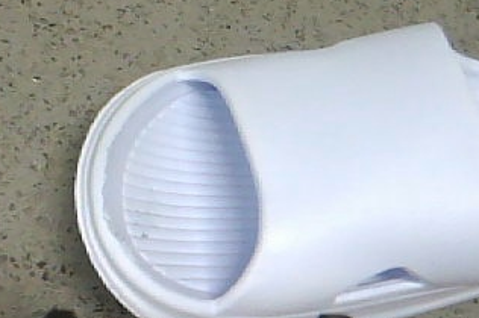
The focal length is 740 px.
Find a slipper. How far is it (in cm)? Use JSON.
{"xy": [385, 176], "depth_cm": 22.2}
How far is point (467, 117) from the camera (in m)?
0.23
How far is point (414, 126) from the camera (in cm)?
23.1
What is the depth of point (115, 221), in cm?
21.0
